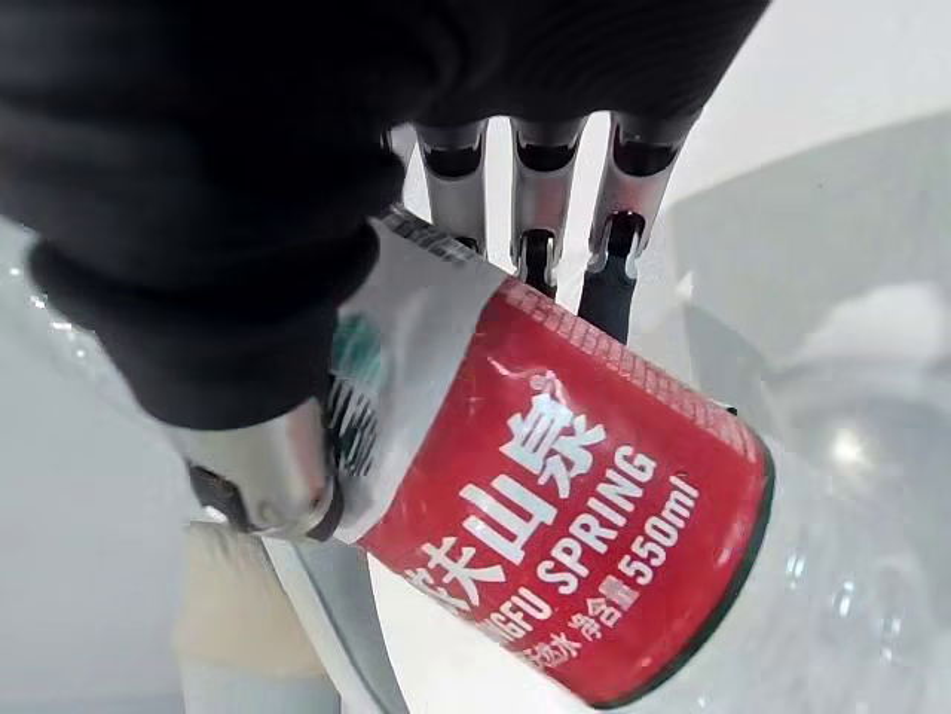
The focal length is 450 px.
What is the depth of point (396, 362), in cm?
7.4
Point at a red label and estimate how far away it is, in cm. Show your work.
Location: (575, 509)
Endpoints: (437, 418), (724, 599)
Size in pixels = sqrt((724 - 437)**2 + (599 - 418)**2) = 339 px
Real size ~ 5.3 cm
Depth = focal length * real size / size in pixels = 450 * 5.3 / 339 = 7.0 cm
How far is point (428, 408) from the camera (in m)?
0.073
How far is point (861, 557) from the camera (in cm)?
8.2
